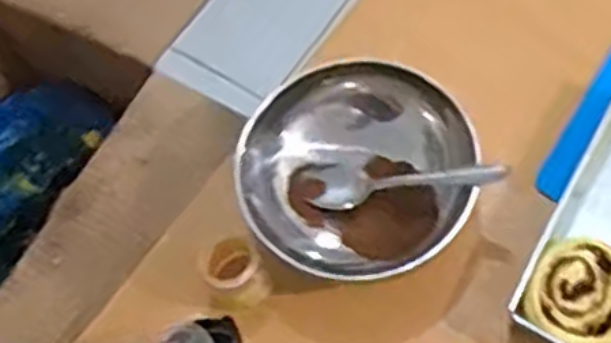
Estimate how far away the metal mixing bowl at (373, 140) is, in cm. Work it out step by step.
Edges: (233, 160), (483, 160)
Physical span ≈ 18.6 cm
Apparent span = 483 - 233 = 250 px
Focal length ≈ 870 px
Distance = focal length · physical span / apparent span = 870 · 18.6 / 250 = 64.7 cm
